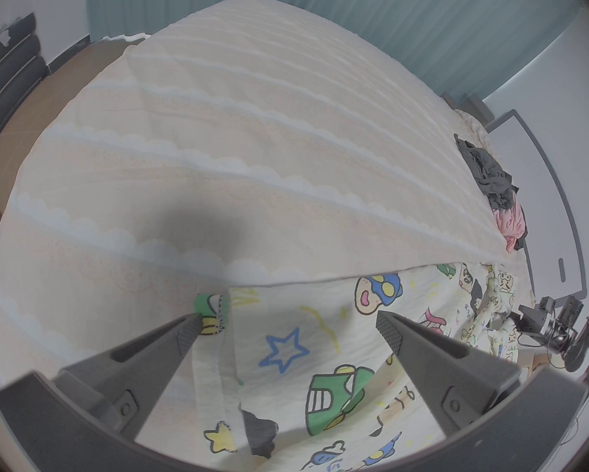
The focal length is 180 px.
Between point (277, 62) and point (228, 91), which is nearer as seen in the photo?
point (228, 91)

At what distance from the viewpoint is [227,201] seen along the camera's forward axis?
122 millimetres

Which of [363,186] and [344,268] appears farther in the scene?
[363,186]

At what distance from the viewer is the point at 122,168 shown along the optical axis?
0.098m

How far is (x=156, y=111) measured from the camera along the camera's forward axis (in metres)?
0.119

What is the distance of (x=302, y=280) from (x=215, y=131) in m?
0.139

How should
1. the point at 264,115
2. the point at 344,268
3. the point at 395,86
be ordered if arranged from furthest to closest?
the point at 395,86, the point at 264,115, the point at 344,268

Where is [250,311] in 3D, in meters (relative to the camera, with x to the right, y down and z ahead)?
(-0.025, 0.044, 0.101)

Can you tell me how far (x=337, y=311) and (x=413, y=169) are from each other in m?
0.246

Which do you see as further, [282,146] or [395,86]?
[395,86]

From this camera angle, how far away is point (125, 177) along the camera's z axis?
9.8 centimetres

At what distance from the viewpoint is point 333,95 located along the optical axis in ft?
0.733

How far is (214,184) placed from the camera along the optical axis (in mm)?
122

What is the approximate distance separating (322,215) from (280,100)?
14.3 cm

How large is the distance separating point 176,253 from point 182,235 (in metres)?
0.012

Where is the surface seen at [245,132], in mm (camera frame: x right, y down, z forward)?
(-43, -91, 146)

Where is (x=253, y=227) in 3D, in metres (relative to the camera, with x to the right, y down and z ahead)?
(-0.028, -0.006, 0.124)

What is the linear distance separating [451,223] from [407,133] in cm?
18.0

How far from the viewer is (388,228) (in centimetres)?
17.5

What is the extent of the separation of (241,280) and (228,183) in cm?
7.0

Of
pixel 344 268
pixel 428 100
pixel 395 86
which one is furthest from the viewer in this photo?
pixel 428 100

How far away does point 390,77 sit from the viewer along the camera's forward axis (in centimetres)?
41.9

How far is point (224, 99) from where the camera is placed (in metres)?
0.149
